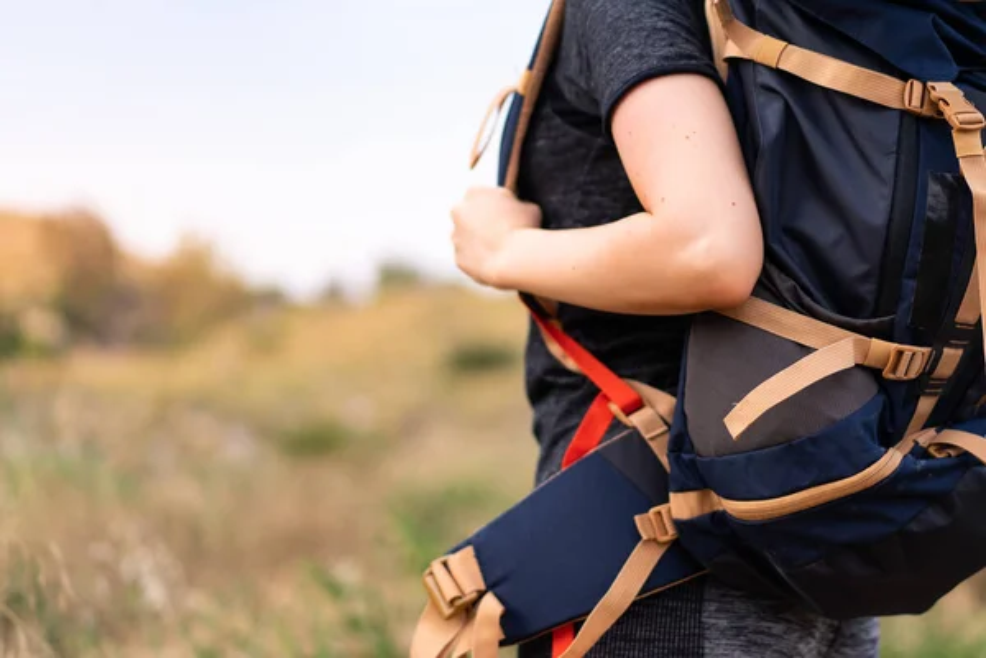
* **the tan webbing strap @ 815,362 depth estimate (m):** 1.352
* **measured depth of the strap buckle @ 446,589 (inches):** 59.6
